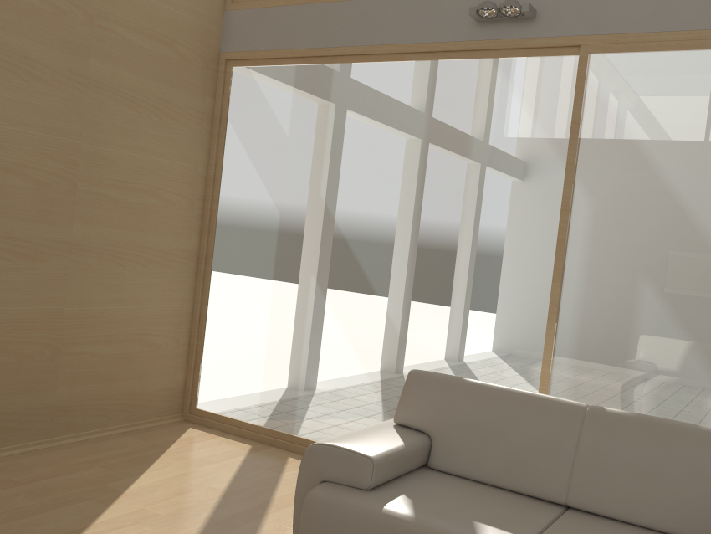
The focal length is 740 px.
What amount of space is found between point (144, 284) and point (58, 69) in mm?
1475

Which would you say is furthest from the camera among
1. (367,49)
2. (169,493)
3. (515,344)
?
(367,49)

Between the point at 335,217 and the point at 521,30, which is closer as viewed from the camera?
the point at 521,30

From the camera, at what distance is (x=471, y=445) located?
10.9ft

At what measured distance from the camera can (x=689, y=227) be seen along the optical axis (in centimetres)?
373

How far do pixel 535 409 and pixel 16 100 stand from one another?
320 cm

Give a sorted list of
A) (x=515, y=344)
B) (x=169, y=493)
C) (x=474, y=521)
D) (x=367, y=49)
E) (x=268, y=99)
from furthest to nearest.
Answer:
(x=268, y=99), (x=367, y=49), (x=515, y=344), (x=169, y=493), (x=474, y=521)

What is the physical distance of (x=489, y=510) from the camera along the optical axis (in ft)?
9.66

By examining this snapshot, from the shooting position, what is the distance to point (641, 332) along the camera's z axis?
3.84 meters

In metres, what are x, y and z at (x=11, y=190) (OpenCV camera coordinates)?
(-1.91, -0.42, 4.16)

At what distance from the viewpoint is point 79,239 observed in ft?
15.0

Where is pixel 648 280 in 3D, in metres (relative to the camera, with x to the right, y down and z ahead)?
(1.53, 0.07, 3.83)

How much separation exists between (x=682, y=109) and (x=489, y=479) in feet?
6.94

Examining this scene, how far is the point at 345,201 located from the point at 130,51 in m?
1.66

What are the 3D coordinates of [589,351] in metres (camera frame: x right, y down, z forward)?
(1.26, 0.46, 3.97)

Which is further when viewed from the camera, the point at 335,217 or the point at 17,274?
the point at 335,217

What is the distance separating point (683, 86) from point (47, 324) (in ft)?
12.4

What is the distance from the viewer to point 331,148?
4920 millimetres

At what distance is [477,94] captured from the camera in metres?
4.39

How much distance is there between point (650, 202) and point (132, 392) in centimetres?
350

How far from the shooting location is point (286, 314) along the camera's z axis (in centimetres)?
507

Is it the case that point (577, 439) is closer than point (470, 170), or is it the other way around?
point (577, 439)

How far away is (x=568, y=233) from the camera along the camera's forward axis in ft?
13.3
